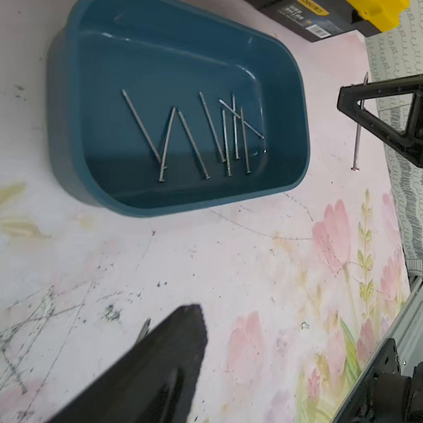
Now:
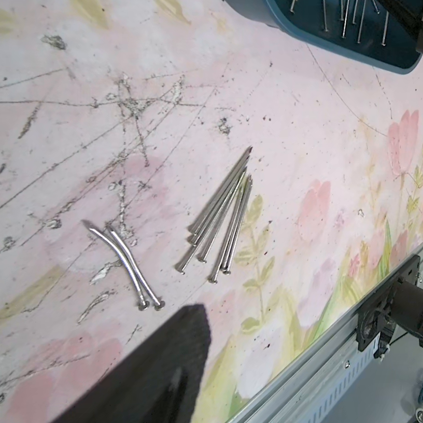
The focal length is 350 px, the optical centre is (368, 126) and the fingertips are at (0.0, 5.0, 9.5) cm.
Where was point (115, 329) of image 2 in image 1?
out of view
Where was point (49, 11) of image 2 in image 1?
out of view
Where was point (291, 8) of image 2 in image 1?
[160, 177]
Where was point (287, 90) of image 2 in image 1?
[179, 247]
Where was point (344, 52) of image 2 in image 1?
[231, 194]
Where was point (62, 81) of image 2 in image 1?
out of view
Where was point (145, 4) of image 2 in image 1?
out of view
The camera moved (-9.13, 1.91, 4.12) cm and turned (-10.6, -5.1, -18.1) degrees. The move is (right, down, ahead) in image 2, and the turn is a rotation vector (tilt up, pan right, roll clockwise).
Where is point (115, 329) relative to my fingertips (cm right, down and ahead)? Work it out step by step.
Same point in image 1: out of view, so can't triangulate
Estimated depth ≈ 22.7 cm
Right of the camera ≈ -16.4 cm
Down from the camera ≈ 12.4 cm
Offset = (right, down, depth) − fingertips = (-16.4, 12.4, 22.7) − (0.0, 5.0, 9.5) = (-16.4, 7.4, 13.2) cm
Between the fingers? no
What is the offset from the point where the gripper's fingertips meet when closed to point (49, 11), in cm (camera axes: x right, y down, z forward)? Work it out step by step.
Same point in image 1: out of view, so can't triangulate
Estimated depth ≈ 17.2 cm
Right of the camera ≈ -15.7 cm
Down from the camera ≈ -5.3 cm
Offset = (right, down, depth) − fingertips = (-15.7, -5.3, 17.2) − (0.0, 5.0, 9.5) = (-15.7, -10.3, 7.7) cm
Between the fingers? no
